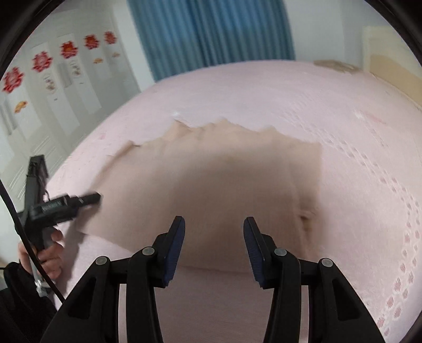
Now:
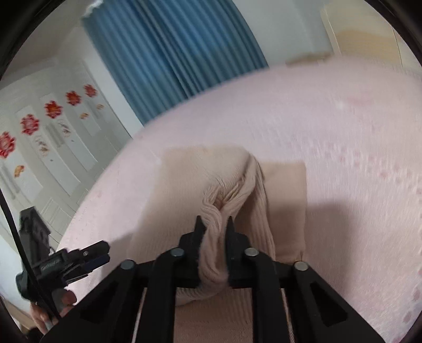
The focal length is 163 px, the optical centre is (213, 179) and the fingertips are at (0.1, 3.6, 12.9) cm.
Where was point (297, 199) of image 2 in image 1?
[310, 170]
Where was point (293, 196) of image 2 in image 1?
[308, 166]
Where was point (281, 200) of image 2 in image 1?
[296, 168]
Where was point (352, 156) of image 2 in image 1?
[361, 156]
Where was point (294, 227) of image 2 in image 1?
[306, 189]
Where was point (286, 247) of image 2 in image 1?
[297, 203]
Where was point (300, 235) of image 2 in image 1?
[311, 196]
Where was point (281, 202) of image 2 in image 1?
[296, 170]
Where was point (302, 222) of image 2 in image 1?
[316, 188]
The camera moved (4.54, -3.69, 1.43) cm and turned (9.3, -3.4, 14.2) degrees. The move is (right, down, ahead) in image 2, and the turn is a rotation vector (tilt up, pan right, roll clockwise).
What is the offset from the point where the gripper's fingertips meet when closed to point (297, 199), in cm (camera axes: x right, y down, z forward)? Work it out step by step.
Same point in image 1: (310, 170)
Lens distortion: too large to triangulate
Estimated depth ≈ 16.4 cm
Right of the camera ≈ 9.3 cm
Down from the camera ≈ 2.3 cm
From the fingertips = (right, down, depth) - fingertips = (9.3, 2.3, 16.4) - (0.1, 3.6, 12.9) = (9.2, -1.3, 3.5) cm
Is that point where the fingertips would close? no
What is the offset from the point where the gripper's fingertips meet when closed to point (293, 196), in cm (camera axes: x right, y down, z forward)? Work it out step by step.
Same point in image 1: (308, 166)
Lens distortion: too large to triangulate
Estimated depth ≈ 16.7 cm
Right of the camera ≈ 9.0 cm
Down from the camera ≈ 1.9 cm
From the fingertips = (right, down, depth) - fingertips = (9.0, 1.9, 16.7) - (0.1, 3.6, 12.9) = (8.9, -1.7, 3.8) cm
Is that point where the fingertips would close? no
